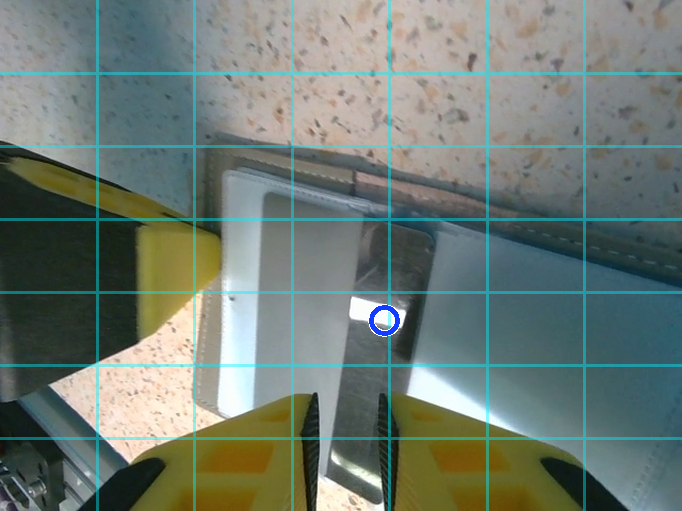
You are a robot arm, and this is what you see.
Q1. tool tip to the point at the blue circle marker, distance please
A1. 3.5 cm

